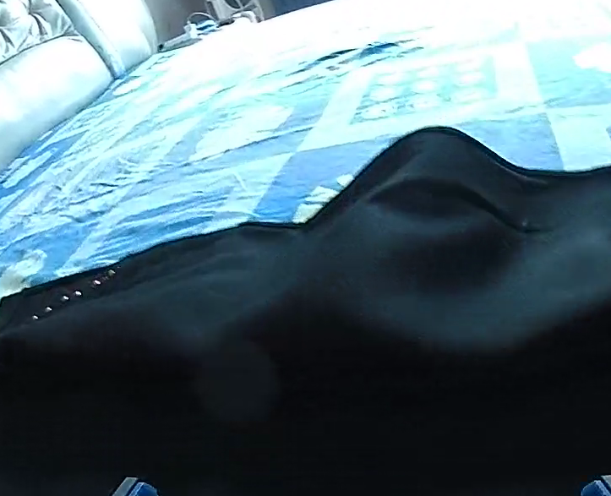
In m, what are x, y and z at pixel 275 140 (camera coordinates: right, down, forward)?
(-0.032, -0.112, 0.529)

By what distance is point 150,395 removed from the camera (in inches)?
9.53

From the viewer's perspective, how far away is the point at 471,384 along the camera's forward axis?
0.576 feet

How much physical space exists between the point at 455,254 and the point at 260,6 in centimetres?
307.5

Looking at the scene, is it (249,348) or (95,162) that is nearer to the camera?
(249,348)

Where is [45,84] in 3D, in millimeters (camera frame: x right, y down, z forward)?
(-774, -509, 1342)

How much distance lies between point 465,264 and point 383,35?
0.69m

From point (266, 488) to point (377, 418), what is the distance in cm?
5.2

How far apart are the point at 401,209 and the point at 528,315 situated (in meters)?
0.09

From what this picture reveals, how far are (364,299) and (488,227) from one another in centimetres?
7.5

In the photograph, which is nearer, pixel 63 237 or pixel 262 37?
pixel 63 237

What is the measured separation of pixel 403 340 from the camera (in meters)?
0.19

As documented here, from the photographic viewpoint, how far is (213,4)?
249.0 centimetres

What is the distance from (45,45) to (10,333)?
1.44 metres

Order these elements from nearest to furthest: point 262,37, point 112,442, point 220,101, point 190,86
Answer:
point 112,442, point 220,101, point 190,86, point 262,37

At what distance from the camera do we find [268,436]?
0.680ft

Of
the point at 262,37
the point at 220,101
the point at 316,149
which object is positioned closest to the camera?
the point at 316,149

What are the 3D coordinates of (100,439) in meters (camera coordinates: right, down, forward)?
(-0.111, 0.096, 0.244)

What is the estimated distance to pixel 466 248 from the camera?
0.22 metres

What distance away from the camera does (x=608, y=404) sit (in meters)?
0.16

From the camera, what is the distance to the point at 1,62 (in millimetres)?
1247

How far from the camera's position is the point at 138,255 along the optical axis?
402 mm

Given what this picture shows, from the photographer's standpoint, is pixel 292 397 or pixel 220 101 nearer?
pixel 292 397
